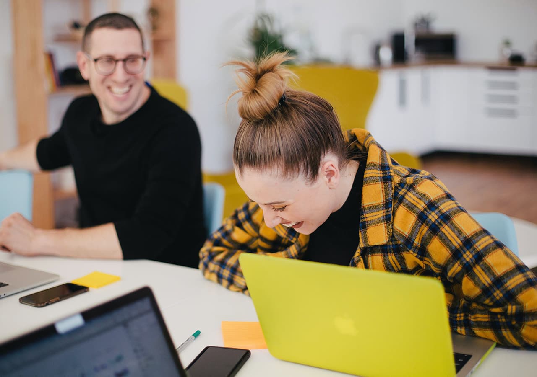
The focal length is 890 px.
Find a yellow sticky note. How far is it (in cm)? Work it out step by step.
Pixel: (96, 279)
Edges: (71, 281), (121, 277)
Size in the image = √((121 − 71)² + (281 − 277)²) = 50 px
True size ≈ 10.0 cm
Distance = focal length × true size ÷ size in the image = 890 × 10.0 ÷ 50 = 178.0 cm
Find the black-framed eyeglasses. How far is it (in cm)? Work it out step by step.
Pixel: (112, 63)
Edges: (88, 58), (145, 64)
Size in the image = √((145 − 88)² + (64 − 58)²) = 57 px
True size ≈ 13.9 cm
Distance = focal length × true size ÷ size in the image = 890 × 13.9 ÷ 57 = 217.0 cm
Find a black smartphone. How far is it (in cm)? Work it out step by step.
Pixel: (53, 295)
Edges: (20, 302), (87, 287)
Size in the image = √((87 − 20)² + (302 − 287)²) = 69 px
True size ≈ 13.2 cm
Distance = focal length × true size ÷ size in the image = 890 × 13.2 ÷ 69 = 170.3 cm
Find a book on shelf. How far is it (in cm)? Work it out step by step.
Pixel: (51, 72)
Edges: (48, 51), (53, 91)
Size in the image = √((53 − 48)² + (91 − 51)²) = 40 px
True size ≈ 15.6 cm
Distance = focal length × true size ÷ size in the image = 890 × 15.6 ÷ 40 = 347.1 cm
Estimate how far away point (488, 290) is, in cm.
147.4
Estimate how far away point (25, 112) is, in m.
3.390
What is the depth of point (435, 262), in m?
1.532
